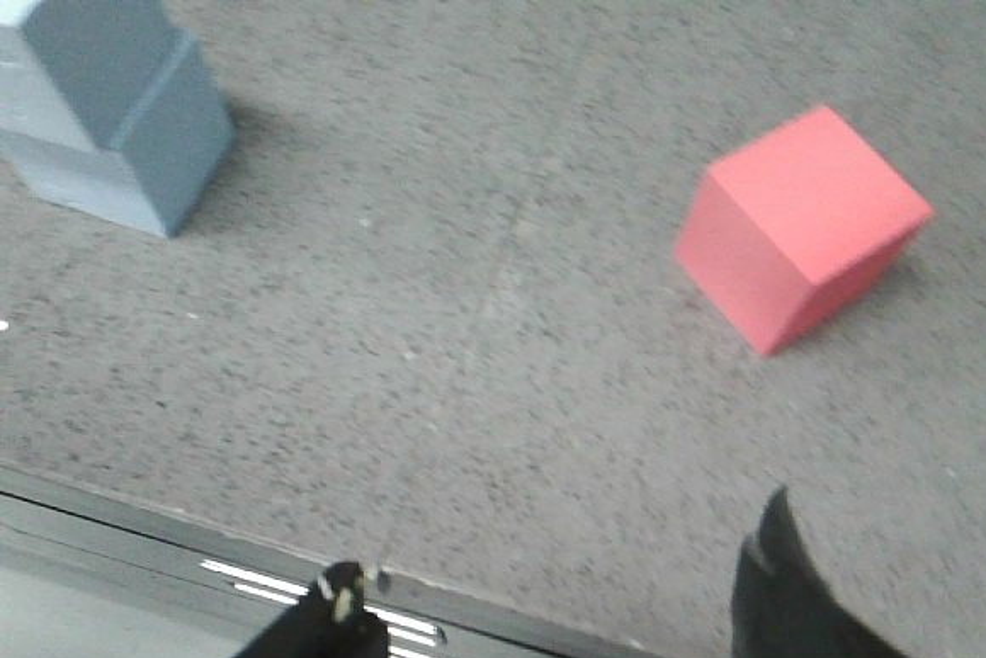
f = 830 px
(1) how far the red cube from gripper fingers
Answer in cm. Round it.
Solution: 23 cm.
